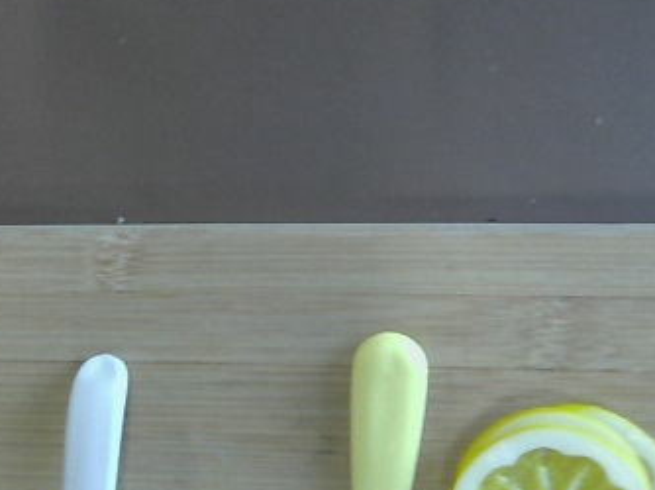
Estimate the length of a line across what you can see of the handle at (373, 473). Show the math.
True size ≈ 1.9 cm
Edges: (351, 473), (413, 473)
Apparent size = 413 − 351 = 62 px
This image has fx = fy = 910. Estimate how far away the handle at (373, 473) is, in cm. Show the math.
Depth = focal length × true size / apparent size = 910 × 1.9 / 62 = 27.9 cm
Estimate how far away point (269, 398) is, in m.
0.280
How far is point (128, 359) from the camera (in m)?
0.285
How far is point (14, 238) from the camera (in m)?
0.289
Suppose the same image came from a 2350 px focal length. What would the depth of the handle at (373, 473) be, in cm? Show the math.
Depth = focal length × true size / apparent size = 2350 × 1.9 / 62 = 72.0 cm
